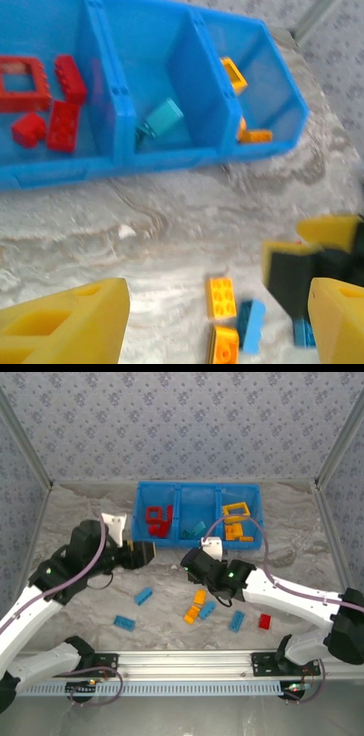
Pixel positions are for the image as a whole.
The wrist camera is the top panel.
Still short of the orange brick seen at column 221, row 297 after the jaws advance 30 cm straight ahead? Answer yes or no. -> no
